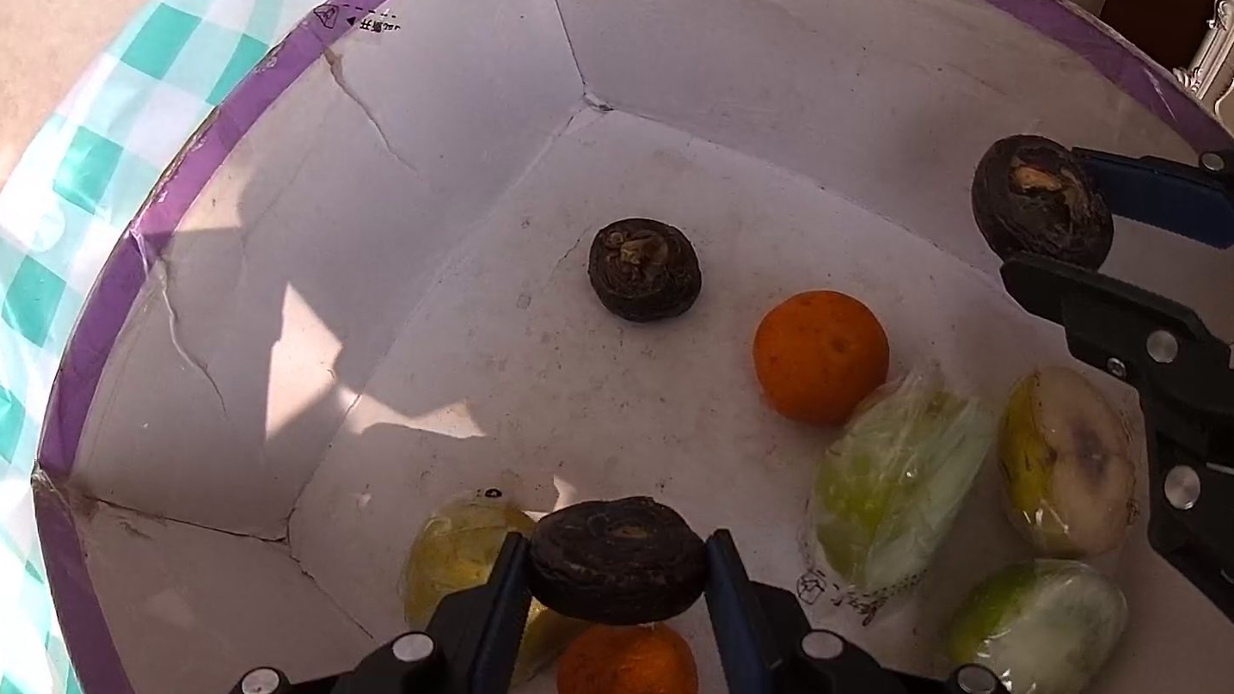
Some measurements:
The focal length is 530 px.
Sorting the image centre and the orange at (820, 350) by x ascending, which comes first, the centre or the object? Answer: the centre
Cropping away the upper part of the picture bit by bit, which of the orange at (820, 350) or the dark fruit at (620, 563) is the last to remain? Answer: the dark fruit
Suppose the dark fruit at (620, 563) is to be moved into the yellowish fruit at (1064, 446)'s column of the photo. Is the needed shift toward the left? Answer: no
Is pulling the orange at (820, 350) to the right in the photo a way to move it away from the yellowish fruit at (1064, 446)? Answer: no
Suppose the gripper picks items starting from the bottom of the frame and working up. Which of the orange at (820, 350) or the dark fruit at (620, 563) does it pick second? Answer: the orange
